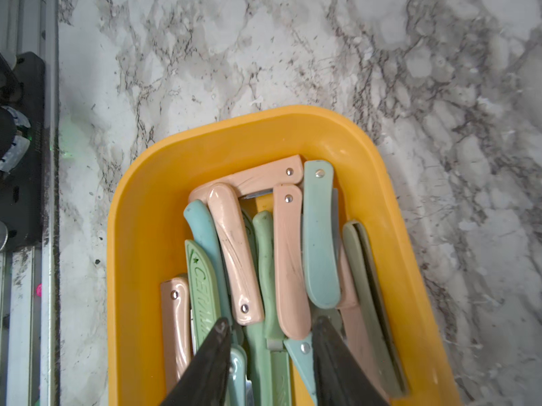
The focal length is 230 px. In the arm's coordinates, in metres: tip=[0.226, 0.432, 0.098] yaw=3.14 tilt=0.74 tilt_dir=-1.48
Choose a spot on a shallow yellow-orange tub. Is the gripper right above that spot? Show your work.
Shallow yellow-orange tub: pixel (136, 210)
Going straight down, the gripper lands at: (274, 308)
Gap right in the picture ≈ -0.088 m
Gap up in the picture ≈ 0.057 m
Picture right, in the arm's axes = (cos(yaw), sin(yaw)) = (cos(3.14), sin(3.14)) = (-1.000, 0.002)
Picture up, in the arm's axes = (-sin(yaw), cos(yaw)) = (-0.002, -1.000)
Move = gap right · picture right + gap up · picture up = -0.088 · (-1.000, 0.002) + 0.057 · (-0.002, -1.000) = (0.088, -0.057) m
New position = tip + move = (0.226, 0.432) + (0.088, -0.057) = (0.314, 0.375) m
Length of the move = √(0.088² + (-0.057)²) = 0.105 m
Lined up (within 0.02 m)? 0.105 ≥ 0.02, so no
